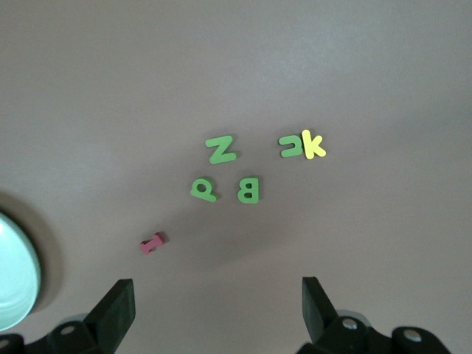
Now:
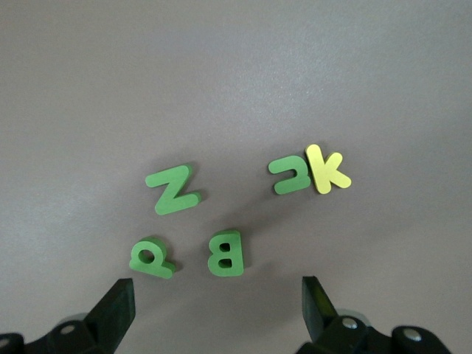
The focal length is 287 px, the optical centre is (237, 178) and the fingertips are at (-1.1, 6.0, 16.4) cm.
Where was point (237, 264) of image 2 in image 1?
[255, 196]
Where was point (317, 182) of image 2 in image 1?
[306, 152]
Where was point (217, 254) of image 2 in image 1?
[244, 190]
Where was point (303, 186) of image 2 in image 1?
[298, 154]
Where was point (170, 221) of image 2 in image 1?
[217, 168]
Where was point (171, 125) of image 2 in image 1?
[222, 110]
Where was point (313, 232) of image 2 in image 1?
[301, 182]
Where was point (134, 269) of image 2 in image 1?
[193, 195]
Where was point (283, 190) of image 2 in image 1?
[286, 155]
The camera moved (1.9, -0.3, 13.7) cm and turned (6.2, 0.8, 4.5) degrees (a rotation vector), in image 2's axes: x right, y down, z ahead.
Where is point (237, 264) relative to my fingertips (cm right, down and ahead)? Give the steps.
Match in image 1: (255, 196)
Lens distortion: small
Corrected for the turn = (255, 196) rotated by (-6.2, -0.8, -4.5) degrees = (254, 226)
Shift in y = 226 - 264 = -38 px
Pixels from centre = 226 - 178 = 48 px
Depth = (focal length * move down - pixels from centre * move ahead) / shift = (287 * (-0.3) - 48 * 13.7) / (-38) = (-86.1 - 657.6) / (-38) = -743.7 / (-38) = 19.6 cm
Right of the camera = (x - centre x) * depth / focal length = (237 - 237) * 19.6 / 287 = 0.0 cm
Down from the camera = (y - centre y) * depth / focal length = (264 - 178) * 19.6 / 287 = 5.9 cm
From the fingertips = (right, down, depth) - fingertips = (0.0, 5.9, 19.6) - (-1.1, 6.0, 16.4) = (1.1, -0.1, 3.2) cm
Would the fingertips close on that exact spot? no
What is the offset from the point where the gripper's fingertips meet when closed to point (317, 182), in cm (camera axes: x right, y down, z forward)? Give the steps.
Match in image 1: (306, 152)
Lens distortion: small
Corrected for the turn = (306, 152) rotated by (-6.2, -0.8, -4.5) degrees = (300, 178)
Shift in x = 300 - 317 = -17 px
Pixels from centre = 300 - 237 = 63 px
Depth = (focal length * move right - pixels from centre * move ahead) / shift = (287 * 1.9 - 63 * 13.7) / (-17) = (545.3 - 863.1) / (-17) = -317.8 / (-17) = 18.7 cm
Right of the camera = (x - centre x) * depth / focal length = (317 - 237) * 18.7 / 287 = 5.2 cm
Down from the camera = (y - centre y) * depth / focal length = (182 - 178) * 18.7 / 287 = 0.3 cm
From the fingertips = (right, down, depth) - fingertips = (5.2, 0.3, 18.7) - (-1.1, 6.0, 16.4) = (6.3, -5.7, 2.3) cm
Would the fingertips close on that exact spot? no
